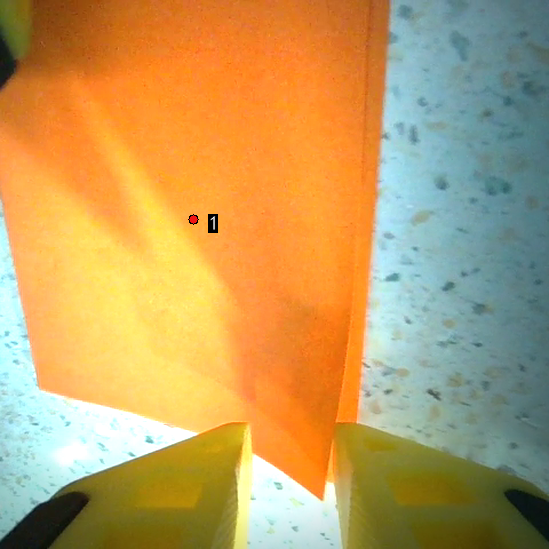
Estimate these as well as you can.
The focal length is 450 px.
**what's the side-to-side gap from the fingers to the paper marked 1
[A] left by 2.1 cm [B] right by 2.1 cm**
[A]

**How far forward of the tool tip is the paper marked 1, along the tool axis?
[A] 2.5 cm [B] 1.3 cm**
[A]

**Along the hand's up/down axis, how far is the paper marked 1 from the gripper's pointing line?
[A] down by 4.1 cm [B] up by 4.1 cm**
[B]

